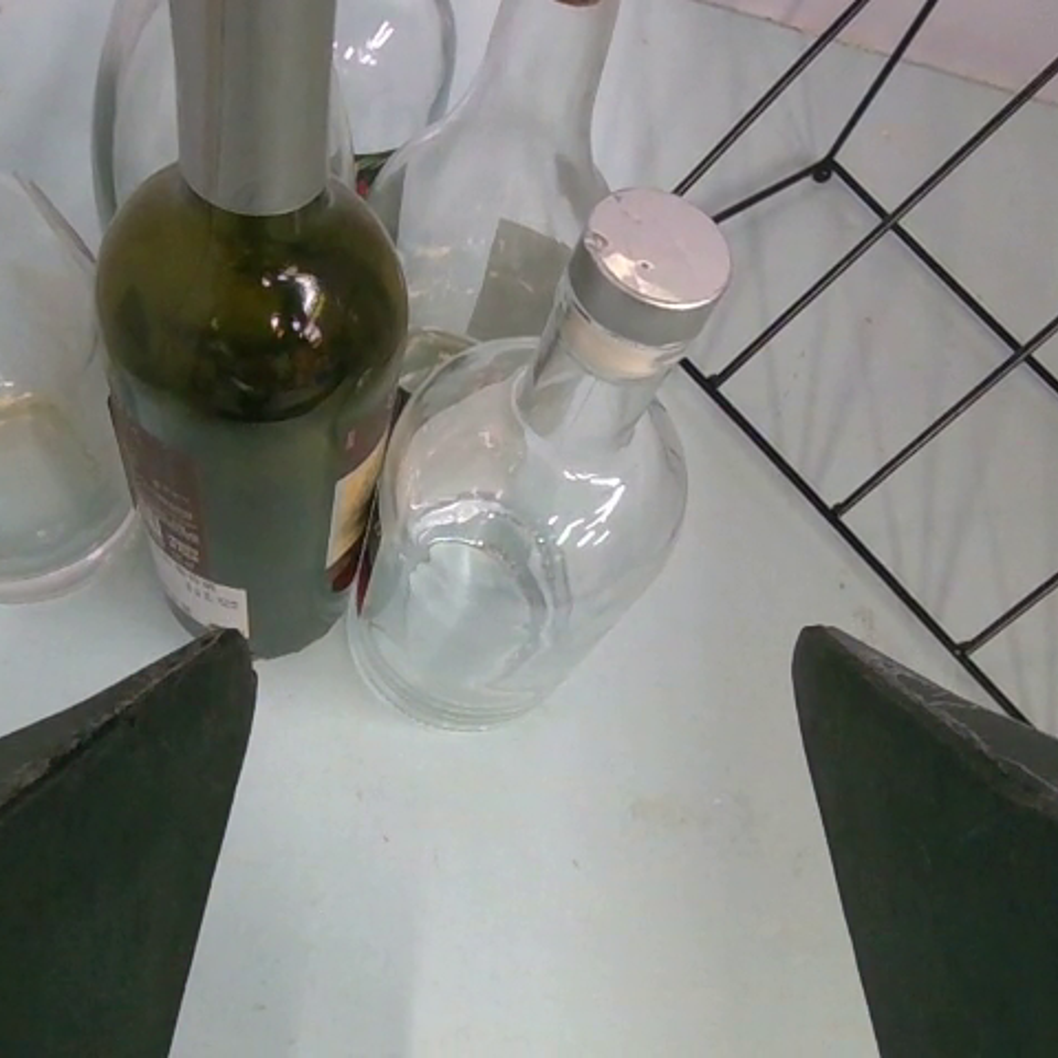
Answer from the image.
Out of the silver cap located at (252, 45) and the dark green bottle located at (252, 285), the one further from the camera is the dark green bottle.
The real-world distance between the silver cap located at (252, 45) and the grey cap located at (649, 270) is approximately 8 centimetres.
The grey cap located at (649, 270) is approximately 3 centimetres in width.
